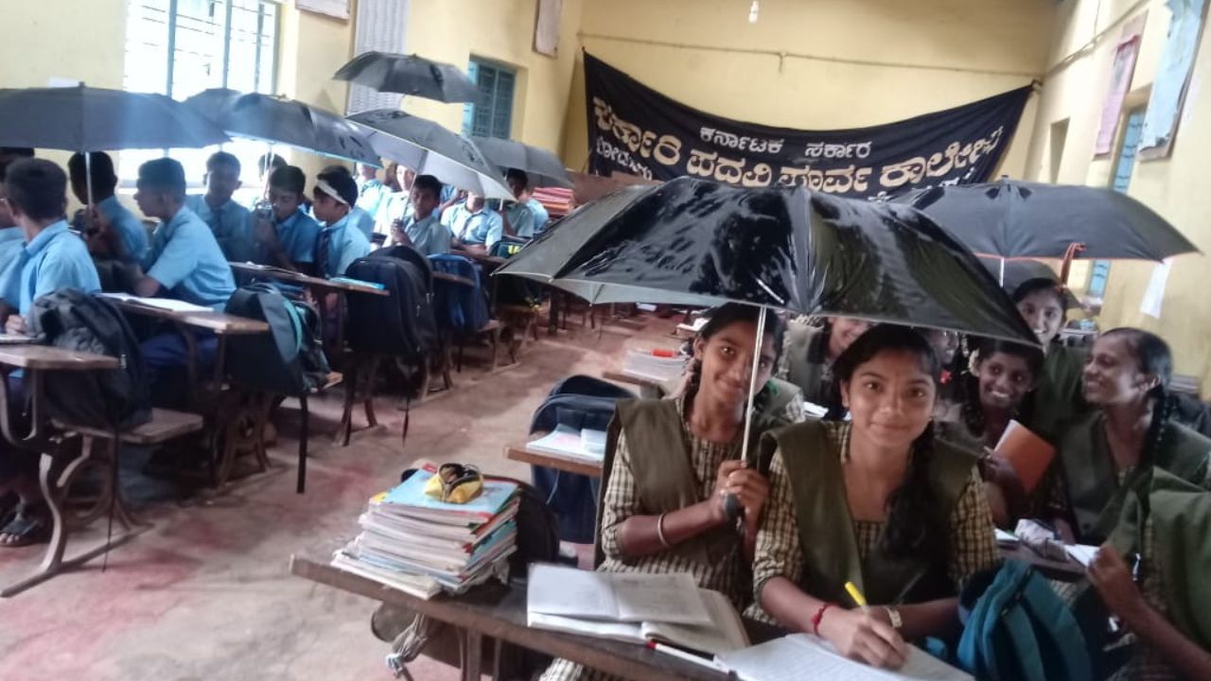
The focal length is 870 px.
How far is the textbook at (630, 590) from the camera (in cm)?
155.6
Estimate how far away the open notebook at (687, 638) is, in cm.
145.5
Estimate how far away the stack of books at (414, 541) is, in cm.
157.3
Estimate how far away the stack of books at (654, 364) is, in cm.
353.5
